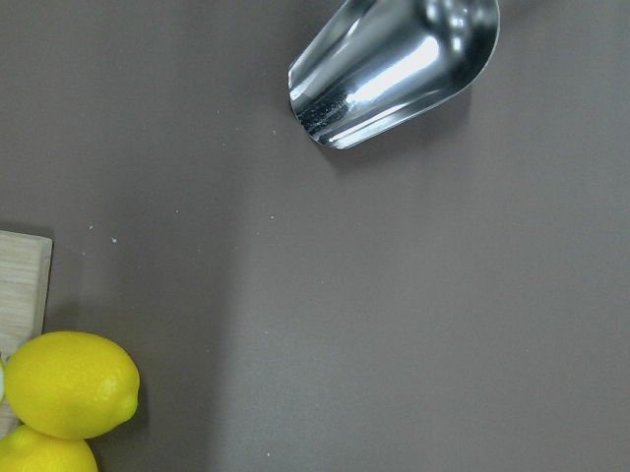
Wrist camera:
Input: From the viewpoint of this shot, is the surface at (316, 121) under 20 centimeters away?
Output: no
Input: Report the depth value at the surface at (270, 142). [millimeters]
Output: That's 339 millimeters.
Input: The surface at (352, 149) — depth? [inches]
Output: It's about 13.4 inches away.
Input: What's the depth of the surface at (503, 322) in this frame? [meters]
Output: About 0.348 meters from the camera.
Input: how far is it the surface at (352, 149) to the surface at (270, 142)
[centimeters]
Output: Best guess: 6.2 centimeters.
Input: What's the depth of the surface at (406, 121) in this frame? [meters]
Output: Looks like 0.320 meters.
